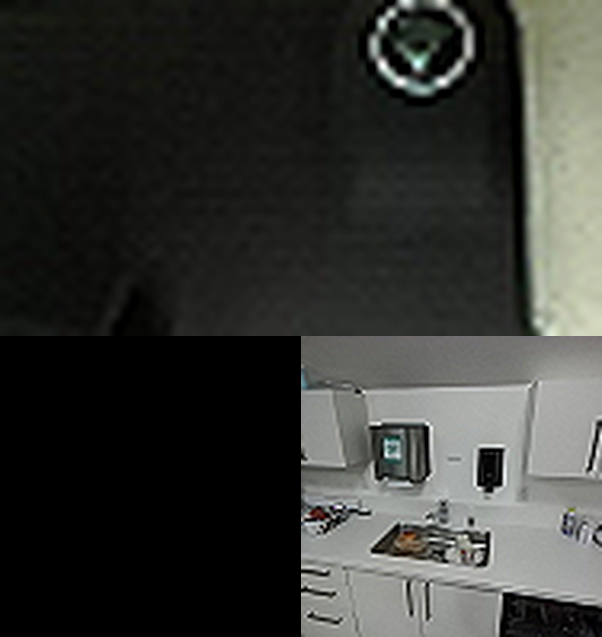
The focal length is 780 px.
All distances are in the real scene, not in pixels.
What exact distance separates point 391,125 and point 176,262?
142 mm

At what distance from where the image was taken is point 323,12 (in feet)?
1.45

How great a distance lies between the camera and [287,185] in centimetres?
43.3

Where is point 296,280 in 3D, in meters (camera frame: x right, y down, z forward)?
(-0.003, 0.061, 0.426)

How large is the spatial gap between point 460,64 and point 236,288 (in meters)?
0.17

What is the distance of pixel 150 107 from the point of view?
0.46 m

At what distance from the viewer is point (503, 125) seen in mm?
427

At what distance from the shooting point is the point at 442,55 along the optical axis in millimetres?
429

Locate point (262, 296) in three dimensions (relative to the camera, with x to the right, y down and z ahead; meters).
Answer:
(-0.022, 0.070, 0.426)

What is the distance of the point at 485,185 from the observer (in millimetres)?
423

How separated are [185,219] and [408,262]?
0.411ft

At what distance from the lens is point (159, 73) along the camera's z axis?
457mm

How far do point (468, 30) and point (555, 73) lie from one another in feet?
1.01

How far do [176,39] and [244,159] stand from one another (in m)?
0.09

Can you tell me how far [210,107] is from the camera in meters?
0.45

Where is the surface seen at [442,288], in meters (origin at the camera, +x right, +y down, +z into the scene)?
(0.074, 0.063, 0.419)

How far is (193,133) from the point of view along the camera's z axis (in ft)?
1.46

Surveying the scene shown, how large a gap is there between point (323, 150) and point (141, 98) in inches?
4.52
